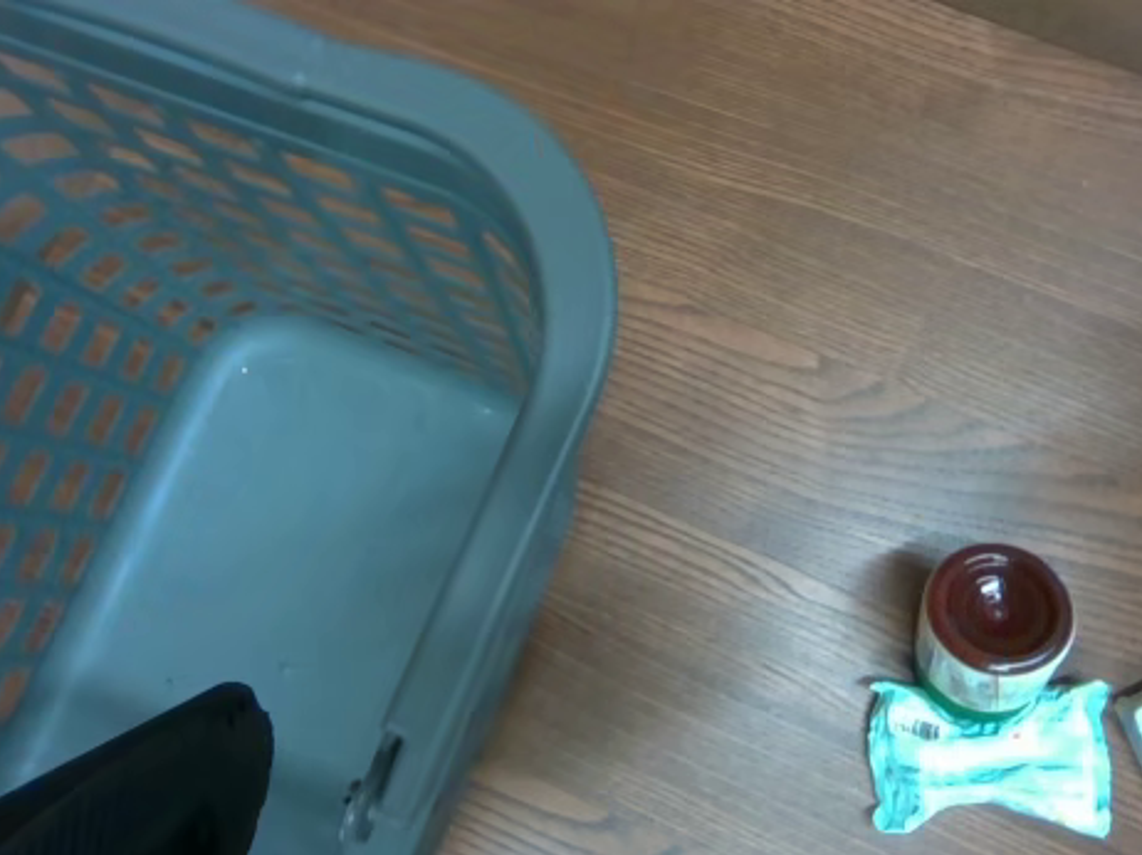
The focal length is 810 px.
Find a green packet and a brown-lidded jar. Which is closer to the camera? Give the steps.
Green packet: pixel (1024, 762), depth ≈ 40.9 cm
Brown-lidded jar: pixel (997, 628), depth ≈ 36.2 cm
Comparison: 36.2 < 40.9
Closer: brown-lidded jar
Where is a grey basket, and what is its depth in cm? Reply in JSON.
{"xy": [255, 270], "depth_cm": 39.1}
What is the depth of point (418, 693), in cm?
17.5
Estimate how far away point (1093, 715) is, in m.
0.413
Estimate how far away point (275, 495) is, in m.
0.446
